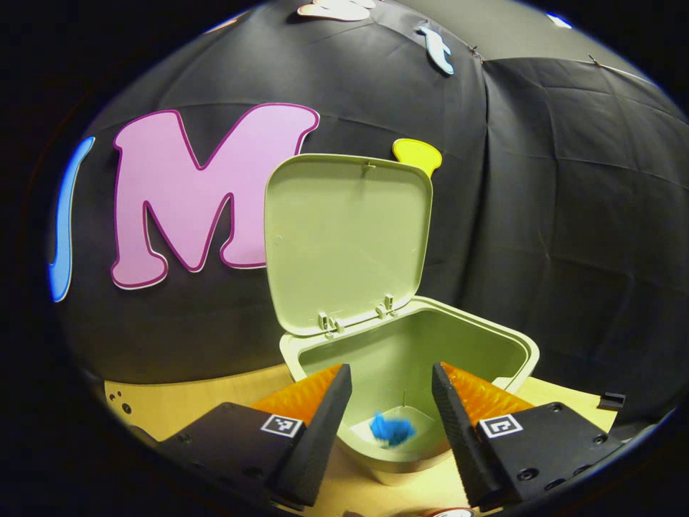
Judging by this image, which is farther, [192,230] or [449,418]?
[192,230]

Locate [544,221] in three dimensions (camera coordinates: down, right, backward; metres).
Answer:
(-0.148, 0.637, -0.529)

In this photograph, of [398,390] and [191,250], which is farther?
[398,390]

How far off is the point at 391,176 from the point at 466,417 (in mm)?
235

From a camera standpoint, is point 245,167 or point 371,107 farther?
point 371,107

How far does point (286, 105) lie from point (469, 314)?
0.44 metres

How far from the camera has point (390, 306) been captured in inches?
10.32

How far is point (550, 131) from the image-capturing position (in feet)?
1.45

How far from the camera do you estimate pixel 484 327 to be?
197 millimetres

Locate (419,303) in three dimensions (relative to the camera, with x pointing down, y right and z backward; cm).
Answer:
(6.5, 9.4, -27.5)

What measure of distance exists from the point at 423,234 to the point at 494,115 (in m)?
0.81

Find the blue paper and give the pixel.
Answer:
[392, 429]

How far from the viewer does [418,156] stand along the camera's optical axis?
470mm

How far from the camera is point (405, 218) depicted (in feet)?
0.81

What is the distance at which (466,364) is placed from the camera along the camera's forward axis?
223 mm

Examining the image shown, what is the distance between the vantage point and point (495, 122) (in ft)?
1.91

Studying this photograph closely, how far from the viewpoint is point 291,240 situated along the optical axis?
19.7 centimetres

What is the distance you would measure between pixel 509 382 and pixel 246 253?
373 millimetres
